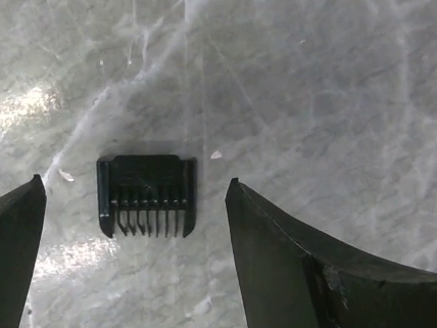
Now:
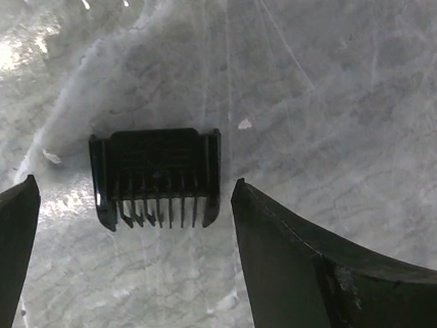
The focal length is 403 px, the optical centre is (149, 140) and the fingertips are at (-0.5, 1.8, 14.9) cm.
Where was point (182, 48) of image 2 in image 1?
[169, 95]
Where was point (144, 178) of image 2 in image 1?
[138, 192]
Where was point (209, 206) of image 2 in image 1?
[188, 219]
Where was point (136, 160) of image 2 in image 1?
[132, 178]
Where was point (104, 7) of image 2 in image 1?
[114, 64]
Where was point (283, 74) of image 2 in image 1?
[244, 117]
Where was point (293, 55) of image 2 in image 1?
[251, 104]
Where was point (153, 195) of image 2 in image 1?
[144, 207]
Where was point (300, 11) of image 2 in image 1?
[255, 73]
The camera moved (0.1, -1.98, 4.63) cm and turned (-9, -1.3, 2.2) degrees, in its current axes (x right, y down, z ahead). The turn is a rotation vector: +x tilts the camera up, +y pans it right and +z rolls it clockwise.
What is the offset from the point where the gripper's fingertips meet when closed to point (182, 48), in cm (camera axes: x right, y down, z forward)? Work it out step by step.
In image 1: (169, 95)
Lens distortion: small
With the camera's turn undone = (169, 95) rotated by (9, 1.3, -2.2) degrees = (176, 28)
Shift in y = 28 − 48 = -20 px
Pixels from centre = 28 − 140 = -112 px
Depth = (focal length × move down − pixels from centre × move ahead) ÷ shift = (403 × (-1.98) − (-112) × 4.63) ÷ (-20) = (-797.94 − (-518.56)) ÷ (-20) = -279.38 ÷ (-20) = 14.0 cm
Right of the camera = (x − centre x) × depth ÷ focal length = (182 − 149) × 14.0 ÷ 403 = 1.1 cm
Down from the camera = (y − centre y) × depth ÷ focal length = (48 − 140) × 14.0 ÷ 403 = -3.2 cm
From the fingertips = (right, down, depth) − fingertips = (1.1, -3.2, 14.0) − (-0.5, 1.8, 14.9) = (1.6, -5.0, -0.9) cm
Between the fingers? no
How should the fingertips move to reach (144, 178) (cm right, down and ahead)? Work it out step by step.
In image 1: (138, 192)
Lens distortion: small
With the camera's turn undone = (138, 192) rotated by (9, 1.3, -2.2) degrees = (148, 129)
Shift in y = 129 − 178 = -49 px
Pixels from centre = 129 − 140 = -11 px
Depth = (focal length × move down − pixels from centre × move ahead) ÷ shift = (403 × (-1.98) − (-11) × 4.63) ÷ (-49) = (-797.94 − (-50.93)) ÷ (-49) = -747.01 ÷ (-49) = 15.2 cm
Right of the camera = (x − centre x) × depth ÷ focal length = (144 − 149) × 15.2 ÷ 403 = -0.2 cm
Down from the camera = (y − centre y) × depth ÷ focal length = (178 − 140) × 15.2 ÷ 403 = 1.4 cm
From the fingertips = (right, down, depth) − fingertips = (-0.2, 1.4, 15.2) − (-0.5, 1.8, 14.9) = (0.3, -0.4, 0.3) cm
Between the fingers? maybe
